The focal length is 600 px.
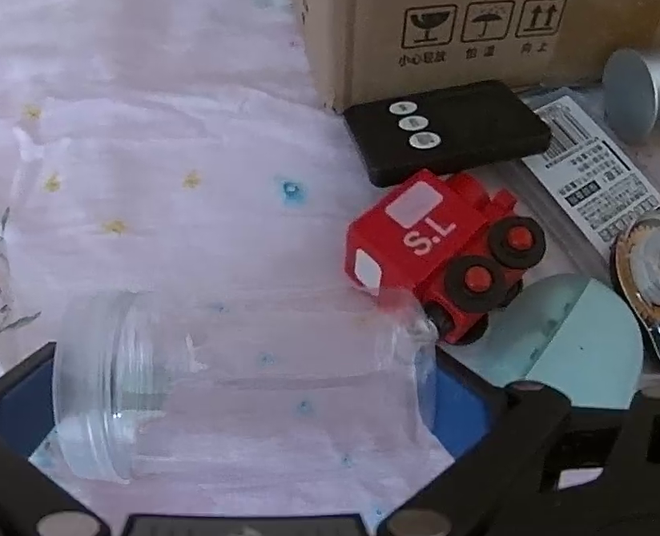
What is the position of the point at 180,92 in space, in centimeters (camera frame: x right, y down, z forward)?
(-6.2, -7.3, 23.6)

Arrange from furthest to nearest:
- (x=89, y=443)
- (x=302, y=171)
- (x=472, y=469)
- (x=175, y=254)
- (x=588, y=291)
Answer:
(x=302, y=171) → (x=175, y=254) → (x=588, y=291) → (x=89, y=443) → (x=472, y=469)

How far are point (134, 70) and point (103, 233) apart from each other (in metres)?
0.083

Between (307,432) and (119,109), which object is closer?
(307,432)

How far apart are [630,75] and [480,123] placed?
0.076 m

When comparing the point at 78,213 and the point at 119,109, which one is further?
the point at 119,109

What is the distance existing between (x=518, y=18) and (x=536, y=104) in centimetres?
4.0

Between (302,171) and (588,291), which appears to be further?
(302,171)

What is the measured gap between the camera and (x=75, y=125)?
0.733 ft

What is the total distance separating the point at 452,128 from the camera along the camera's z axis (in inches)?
8.16

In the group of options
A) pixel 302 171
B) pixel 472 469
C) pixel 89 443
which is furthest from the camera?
pixel 302 171

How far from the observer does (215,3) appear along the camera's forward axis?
268 mm

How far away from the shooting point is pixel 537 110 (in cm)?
22.9

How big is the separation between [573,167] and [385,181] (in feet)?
0.261

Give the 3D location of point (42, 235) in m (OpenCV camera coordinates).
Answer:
(-0.104, -0.011, 0.199)

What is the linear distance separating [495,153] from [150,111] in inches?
5.37

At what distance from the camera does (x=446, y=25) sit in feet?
0.665

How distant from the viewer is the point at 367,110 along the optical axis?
8.90 inches

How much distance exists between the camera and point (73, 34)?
9.87 inches

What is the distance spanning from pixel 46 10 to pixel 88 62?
5.7cm

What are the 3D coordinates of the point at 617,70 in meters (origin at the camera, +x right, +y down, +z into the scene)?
(0.125, -0.079, 0.223)

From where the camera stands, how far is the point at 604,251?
0.198 m

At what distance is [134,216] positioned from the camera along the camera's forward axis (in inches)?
8.13
